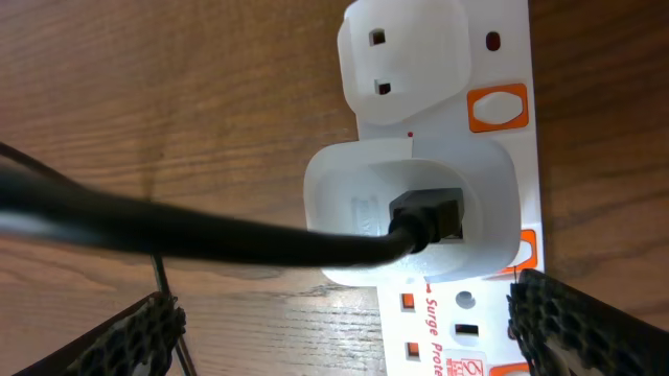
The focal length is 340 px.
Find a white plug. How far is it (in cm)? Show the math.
Position in the image: (402, 38)
Edges: (340, 62), (470, 62)
Size in pixels = 470 − 340 = 130 px
Actual size ≈ 4.8 cm
Depth = focal length × actual size / size in pixels = 340 × 4.8 / 130 = 12.6 cm
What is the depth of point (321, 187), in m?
0.114
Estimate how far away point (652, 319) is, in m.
0.136
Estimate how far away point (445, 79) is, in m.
0.122
